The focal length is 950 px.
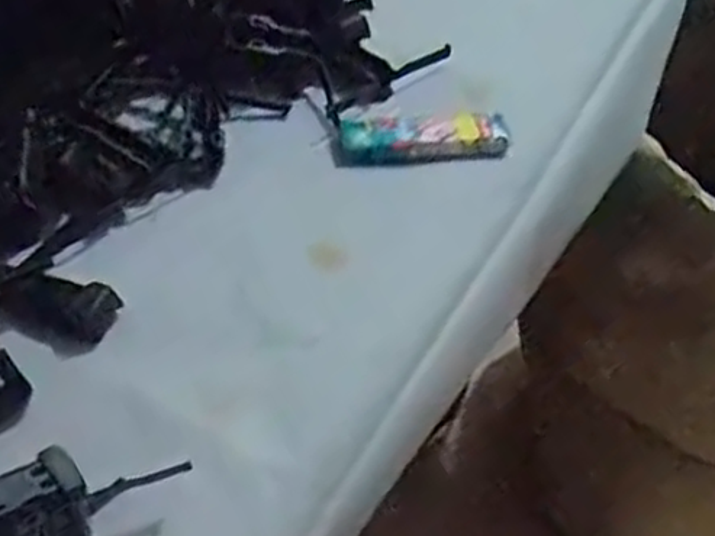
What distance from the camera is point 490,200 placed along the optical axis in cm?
43.9

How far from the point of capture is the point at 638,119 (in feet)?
1.735

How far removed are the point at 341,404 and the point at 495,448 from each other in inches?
24.37

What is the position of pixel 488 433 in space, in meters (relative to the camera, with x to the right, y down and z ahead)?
(0.131, 0.166, 0.957)

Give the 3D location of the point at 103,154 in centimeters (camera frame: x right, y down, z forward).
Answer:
(-11.1, -5.0, 41.9)

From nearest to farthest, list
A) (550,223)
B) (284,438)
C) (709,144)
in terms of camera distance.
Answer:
1. (284,438)
2. (550,223)
3. (709,144)

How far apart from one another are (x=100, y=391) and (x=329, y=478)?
3.62 inches

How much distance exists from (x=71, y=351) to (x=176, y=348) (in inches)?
1.57

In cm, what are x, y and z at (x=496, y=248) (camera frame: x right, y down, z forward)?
(6.2, -0.9, 42.5)

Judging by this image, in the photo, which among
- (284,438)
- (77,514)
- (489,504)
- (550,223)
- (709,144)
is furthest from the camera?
(489,504)

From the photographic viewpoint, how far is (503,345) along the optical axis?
3.084 ft

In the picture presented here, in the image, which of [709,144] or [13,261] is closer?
[13,261]

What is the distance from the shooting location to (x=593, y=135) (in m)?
0.482

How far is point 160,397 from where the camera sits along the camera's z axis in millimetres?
361

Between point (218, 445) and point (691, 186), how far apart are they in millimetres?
305

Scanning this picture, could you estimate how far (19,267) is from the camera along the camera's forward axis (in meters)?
0.386

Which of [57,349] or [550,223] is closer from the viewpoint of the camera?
[57,349]

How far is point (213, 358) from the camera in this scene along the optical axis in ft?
1.223

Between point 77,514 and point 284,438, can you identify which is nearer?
point 77,514

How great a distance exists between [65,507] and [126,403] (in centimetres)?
5.2

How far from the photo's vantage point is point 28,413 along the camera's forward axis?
1.167ft

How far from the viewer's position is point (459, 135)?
0.444 m

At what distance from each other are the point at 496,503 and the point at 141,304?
65.7 centimetres
